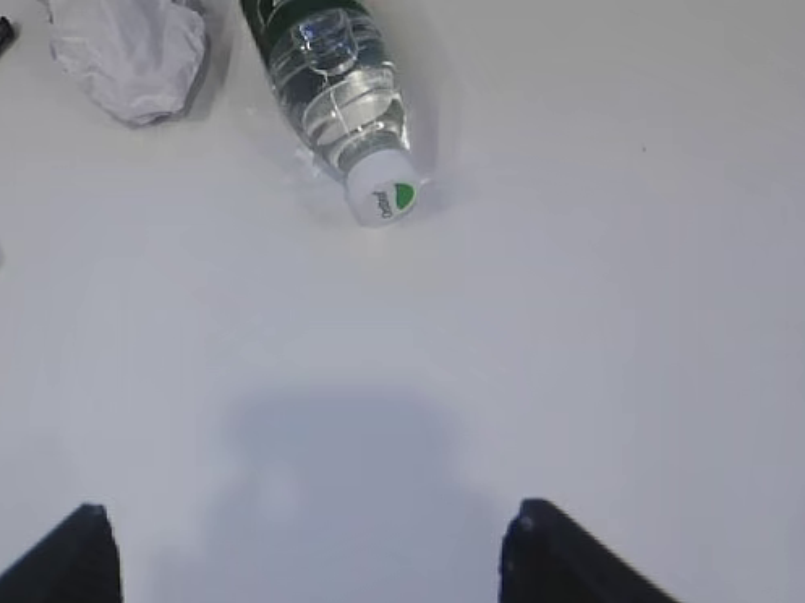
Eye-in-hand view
Q1. Set the gripper width for the bottle cap: how wide is it? Tell me briefly.
A1. Best guess: 0.034 m.

Q2. I'd like the distance from the camera to the bottle cap. Tell me briefly.
A2. About 0.356 m.

